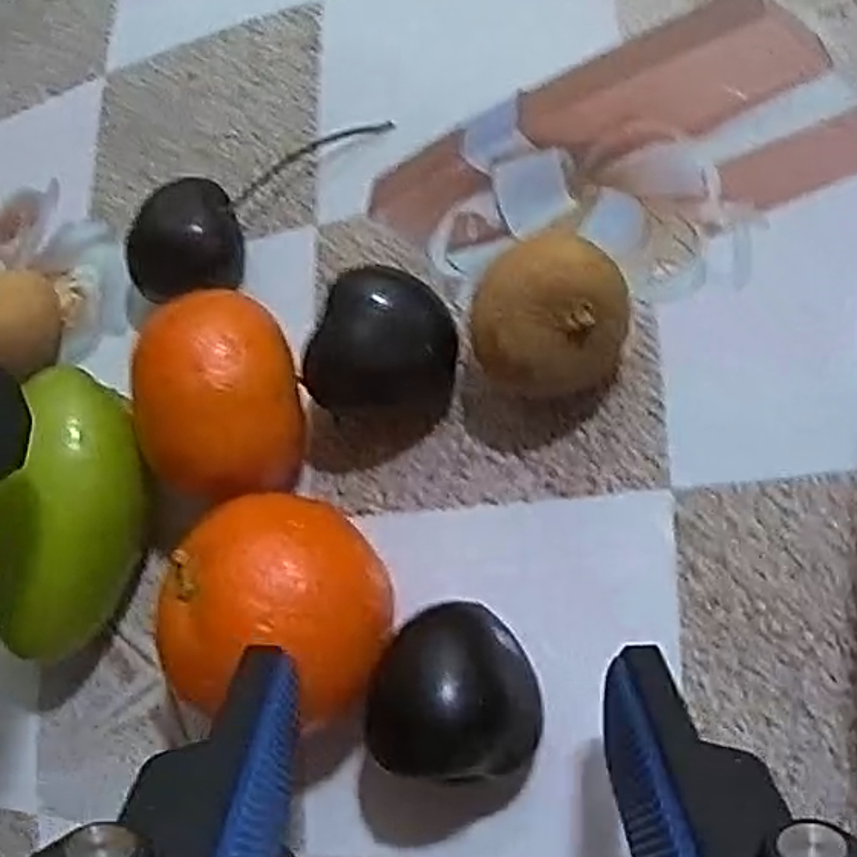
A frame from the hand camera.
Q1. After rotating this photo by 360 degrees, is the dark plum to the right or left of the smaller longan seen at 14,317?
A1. right

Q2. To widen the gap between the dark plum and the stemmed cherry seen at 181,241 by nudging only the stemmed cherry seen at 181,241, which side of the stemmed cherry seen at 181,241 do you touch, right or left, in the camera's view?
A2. right

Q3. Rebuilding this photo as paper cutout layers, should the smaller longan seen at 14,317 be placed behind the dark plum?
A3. yes

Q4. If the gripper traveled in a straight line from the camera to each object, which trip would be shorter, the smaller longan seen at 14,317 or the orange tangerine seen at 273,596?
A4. the orange tangerine

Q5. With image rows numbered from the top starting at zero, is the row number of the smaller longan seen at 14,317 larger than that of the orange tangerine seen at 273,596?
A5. no

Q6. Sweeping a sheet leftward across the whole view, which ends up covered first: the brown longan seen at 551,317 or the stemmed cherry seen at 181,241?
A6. the brown longan

